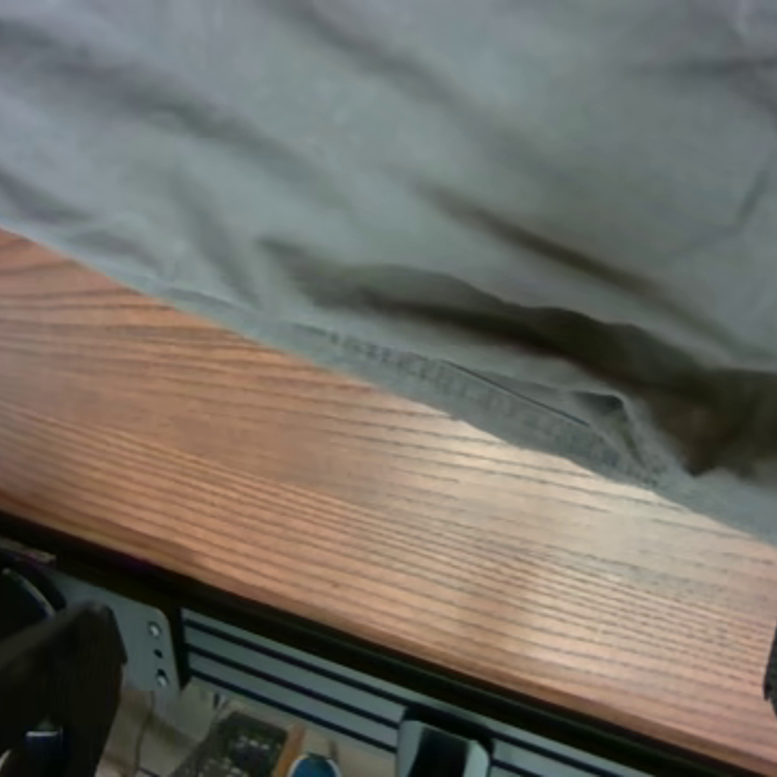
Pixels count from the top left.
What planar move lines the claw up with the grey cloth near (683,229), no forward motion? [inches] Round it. Right: 3 inches, then up: 1 inch
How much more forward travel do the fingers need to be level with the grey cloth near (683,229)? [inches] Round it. 6 inches
